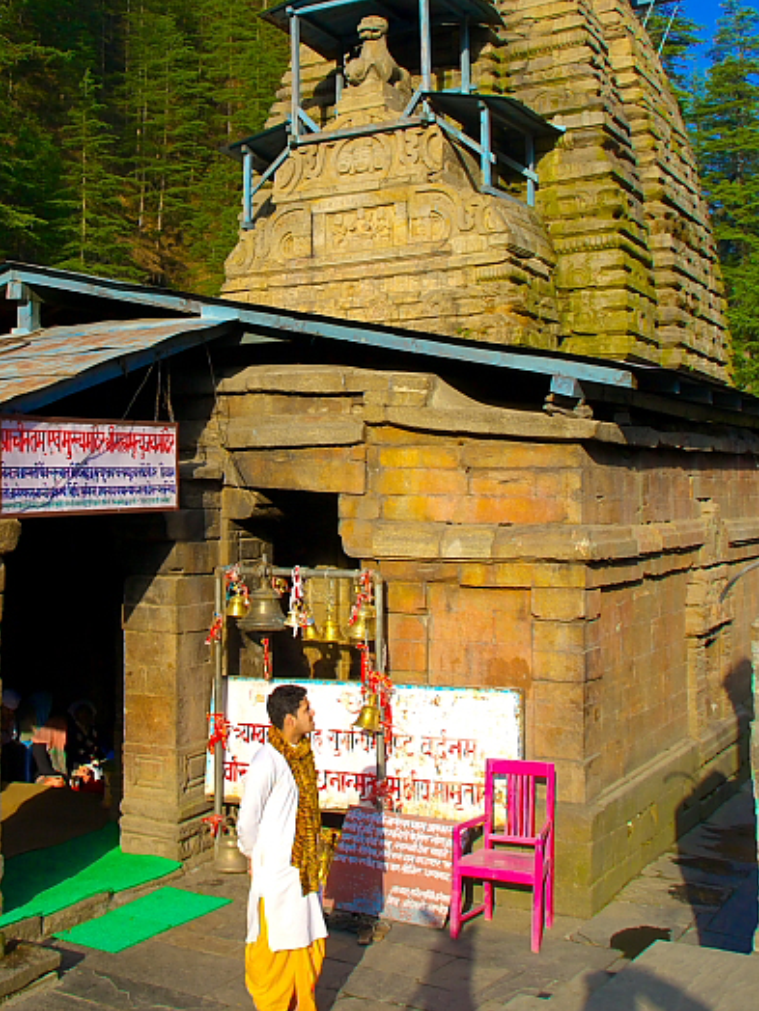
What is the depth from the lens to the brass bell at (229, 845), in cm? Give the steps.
Edges: (228, 822), (228, 874)
Actual span across the view ≈ 38.9 cm
Span in pixels = 874 - 822 = 52 px
Focal length ≈ 1160 px
Distance = focal length × actual span / span in pixels = 1160 × 38.9 / 52 = 867.8 cm
